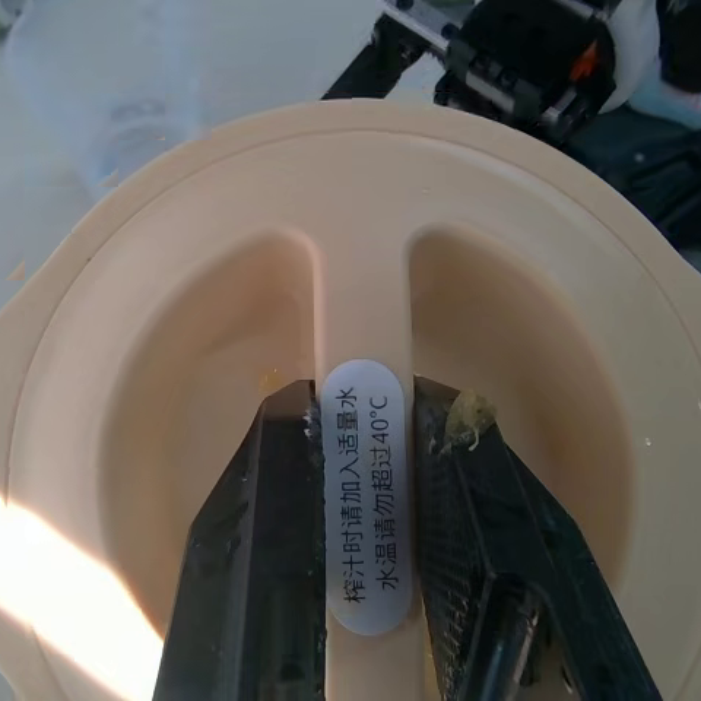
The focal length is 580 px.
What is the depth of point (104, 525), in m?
0.10
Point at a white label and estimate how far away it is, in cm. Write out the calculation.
Location: (368, 554)
Endpoints: (362, 359), (371, 634)
Span in the image = √((371 - 362)² + (634 - 359)²) = 275 px
Physical span ≈ 4.0 cm
Distance = focal length × physical span / span in the image = 580 × 4.0 / 275 = 8.4 cm
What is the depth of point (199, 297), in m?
0.11
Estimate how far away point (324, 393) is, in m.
0.09
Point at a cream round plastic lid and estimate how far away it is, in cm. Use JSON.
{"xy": [427, 241], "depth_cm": 10.6}
